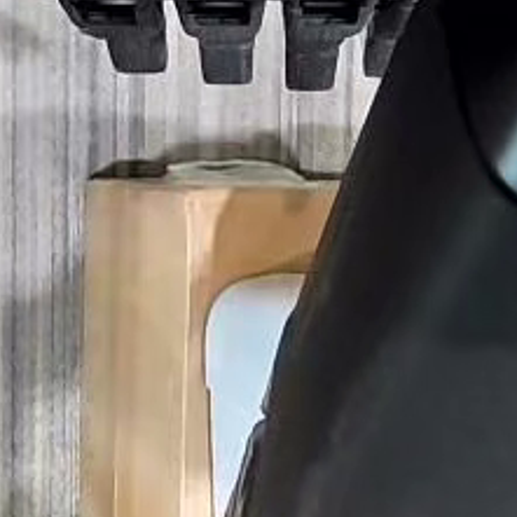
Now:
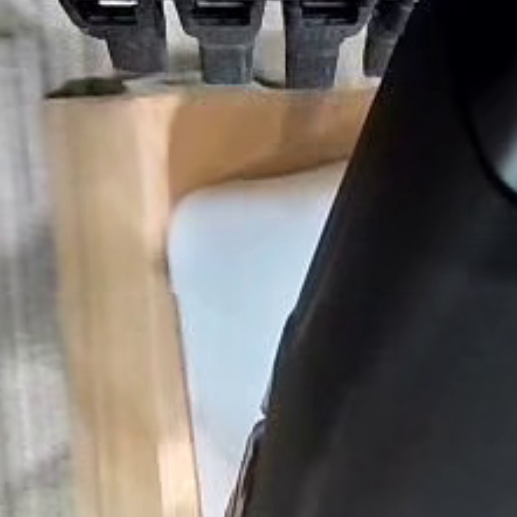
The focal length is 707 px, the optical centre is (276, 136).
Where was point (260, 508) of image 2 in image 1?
on the gripper
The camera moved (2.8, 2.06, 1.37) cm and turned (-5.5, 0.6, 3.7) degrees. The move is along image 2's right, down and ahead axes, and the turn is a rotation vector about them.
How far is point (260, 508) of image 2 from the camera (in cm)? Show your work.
Match in image 1: it moves with the camera, so can't triangulate
Depth by eye ≈ 7.7 cm
